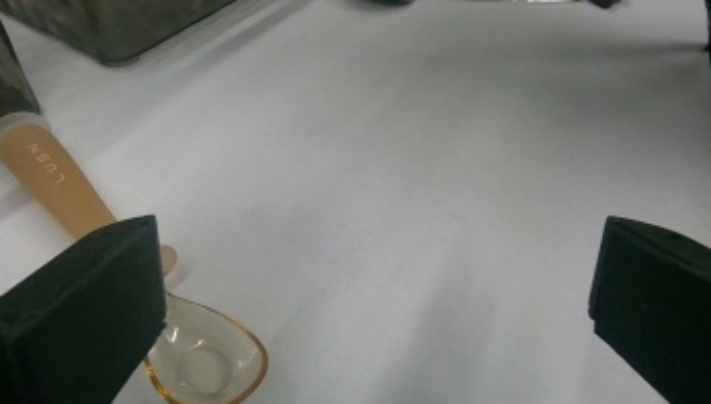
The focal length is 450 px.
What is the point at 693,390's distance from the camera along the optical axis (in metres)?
0.07

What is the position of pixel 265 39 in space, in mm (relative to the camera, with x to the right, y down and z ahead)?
(-48, -86, 233)

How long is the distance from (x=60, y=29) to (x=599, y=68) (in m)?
0.29

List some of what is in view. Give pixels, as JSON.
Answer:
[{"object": "clear amber spoon", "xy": [199, 364]}]

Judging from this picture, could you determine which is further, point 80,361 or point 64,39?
point 64,39

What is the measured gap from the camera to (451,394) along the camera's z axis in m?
0.13

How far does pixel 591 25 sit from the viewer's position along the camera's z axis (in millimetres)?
303

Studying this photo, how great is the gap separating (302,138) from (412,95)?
66 mm

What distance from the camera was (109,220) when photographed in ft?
0.46

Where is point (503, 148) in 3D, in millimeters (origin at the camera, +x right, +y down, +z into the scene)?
(68, -25, 208)

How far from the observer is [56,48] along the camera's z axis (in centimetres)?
20.3

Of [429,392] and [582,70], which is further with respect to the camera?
[582,70]

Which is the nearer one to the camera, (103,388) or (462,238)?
(103,388)

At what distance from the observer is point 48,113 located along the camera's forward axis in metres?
0.18

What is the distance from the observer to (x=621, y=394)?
141 millimetres

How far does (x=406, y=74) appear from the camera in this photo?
0.23m

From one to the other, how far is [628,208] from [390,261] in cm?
11.3

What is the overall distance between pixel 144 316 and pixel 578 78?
26.0 centimetres
